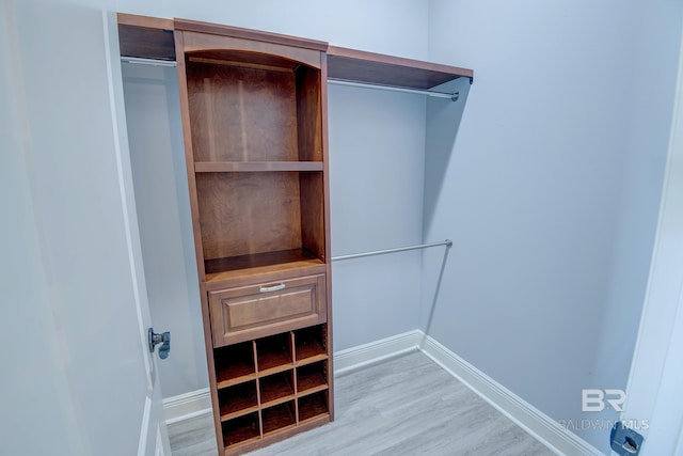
Query: I'd like to know which is nearer the camera: the point at (348,228) or the wooden shelf located at (390,69). Format: JSON
Result: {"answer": "wooden shelf located at (390,69)"}
Query: I'd like to know which is nearer the camera: the upper closet shelf located at (339,58) or the curved wooden top trim located at (249,34). Format: JSON
Result: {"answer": "curved wooden top trim"}
Query: I'd like to know which is nearer the camera: the point at (617,225) or the cubby compartment located at (253,108). Format: JSON
Result: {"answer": "point at (617,225)"}
Query: I'd like the distance from the camera to the point at (159,240). Answer in centimetres. Format: JSON
Result: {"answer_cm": 166}
